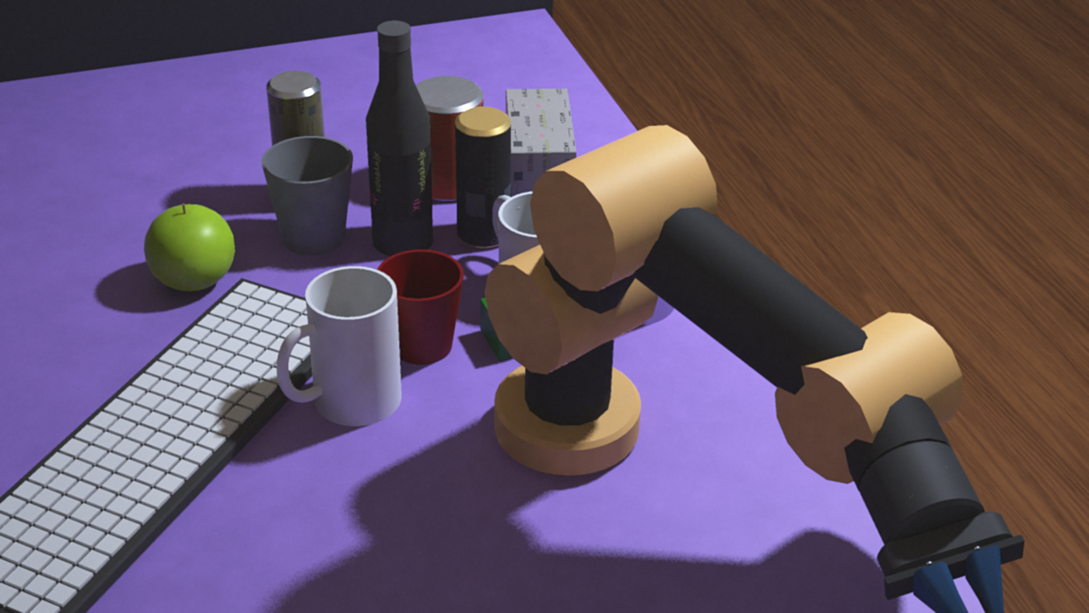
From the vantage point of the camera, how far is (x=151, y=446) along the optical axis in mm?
1306

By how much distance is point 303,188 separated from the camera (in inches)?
58.88

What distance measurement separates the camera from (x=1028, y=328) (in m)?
2.58

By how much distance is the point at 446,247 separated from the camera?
1.57 metres

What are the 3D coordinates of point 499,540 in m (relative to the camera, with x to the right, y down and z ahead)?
(-0.035, 0.183, 1.248)

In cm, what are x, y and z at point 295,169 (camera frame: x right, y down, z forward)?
(-24.5, -13.4, 156.9)

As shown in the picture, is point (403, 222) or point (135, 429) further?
point (403, 222)

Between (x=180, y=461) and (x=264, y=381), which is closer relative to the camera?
(x=180, y=461)

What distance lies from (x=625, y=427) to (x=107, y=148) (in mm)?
721

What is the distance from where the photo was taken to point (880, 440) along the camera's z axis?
1.11m

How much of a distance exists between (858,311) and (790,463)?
132.1cm

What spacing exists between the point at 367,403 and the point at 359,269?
113 mm

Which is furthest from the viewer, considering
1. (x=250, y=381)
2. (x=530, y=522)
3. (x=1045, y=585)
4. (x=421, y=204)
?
(x=1045, y=585)

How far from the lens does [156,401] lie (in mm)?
1349

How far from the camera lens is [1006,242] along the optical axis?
9.104 feet

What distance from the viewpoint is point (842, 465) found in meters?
1.15

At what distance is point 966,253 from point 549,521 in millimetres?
1665
